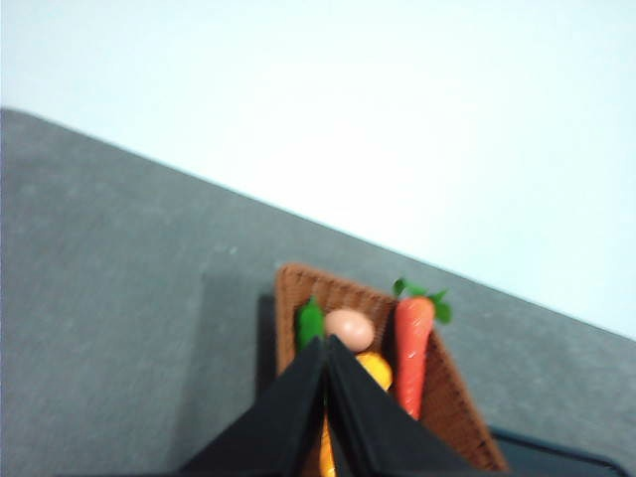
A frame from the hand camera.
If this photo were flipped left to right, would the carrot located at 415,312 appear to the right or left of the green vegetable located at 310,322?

left

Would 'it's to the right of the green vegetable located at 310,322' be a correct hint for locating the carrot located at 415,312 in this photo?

yes

